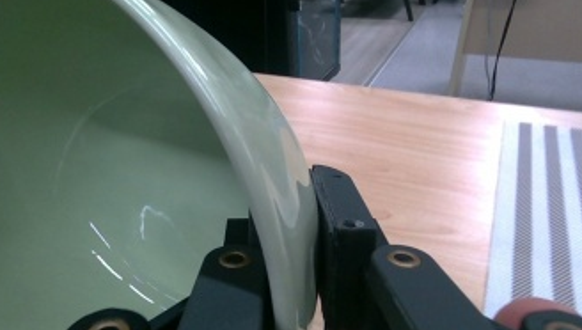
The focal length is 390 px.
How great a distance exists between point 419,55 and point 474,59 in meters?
0.888

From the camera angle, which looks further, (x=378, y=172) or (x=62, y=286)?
(x=378, y=172)

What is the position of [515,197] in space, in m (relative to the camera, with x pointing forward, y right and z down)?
(0.337, 0.189, 0.028)

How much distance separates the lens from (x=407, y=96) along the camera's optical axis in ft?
1.678

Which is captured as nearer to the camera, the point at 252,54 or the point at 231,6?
the point at 231,6

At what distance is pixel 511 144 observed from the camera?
40.4 cm

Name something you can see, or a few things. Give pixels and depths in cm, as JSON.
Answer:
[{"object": "pale green bowl", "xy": [66, 183], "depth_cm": 11.3}]

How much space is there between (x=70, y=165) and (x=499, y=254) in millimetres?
285

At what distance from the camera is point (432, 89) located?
2.001 m

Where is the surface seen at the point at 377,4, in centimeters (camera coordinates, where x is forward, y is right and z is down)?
(353.1, 76.0, -143.3)

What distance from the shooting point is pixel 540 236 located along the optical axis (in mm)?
299

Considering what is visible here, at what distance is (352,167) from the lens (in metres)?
0.386

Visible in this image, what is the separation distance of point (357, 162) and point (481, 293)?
0.170 m

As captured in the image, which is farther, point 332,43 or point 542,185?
point 332,43

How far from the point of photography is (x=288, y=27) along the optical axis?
143.4cm

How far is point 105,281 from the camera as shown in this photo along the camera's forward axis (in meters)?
0.122

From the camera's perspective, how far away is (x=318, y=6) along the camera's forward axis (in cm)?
174.2

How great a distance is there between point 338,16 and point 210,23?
773mm
